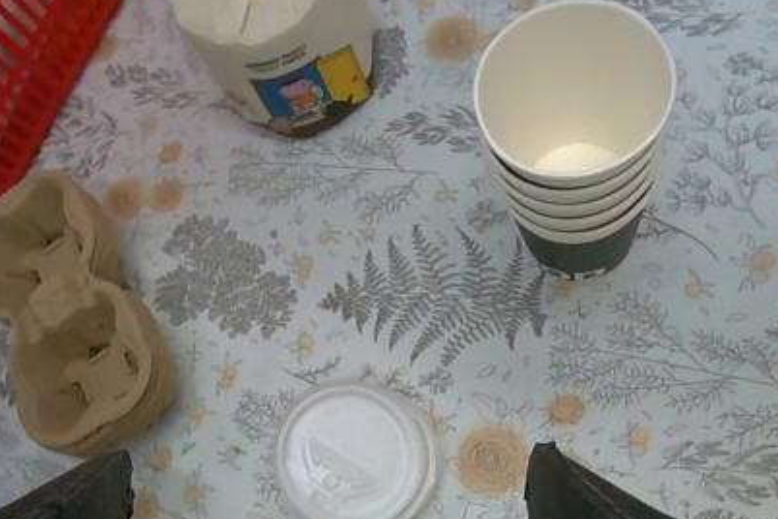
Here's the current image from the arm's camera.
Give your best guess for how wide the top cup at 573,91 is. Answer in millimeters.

86 mm

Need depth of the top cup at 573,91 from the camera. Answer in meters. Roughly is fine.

0.37 m

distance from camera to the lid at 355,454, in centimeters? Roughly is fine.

47 cm

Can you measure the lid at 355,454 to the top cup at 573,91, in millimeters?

237 mm

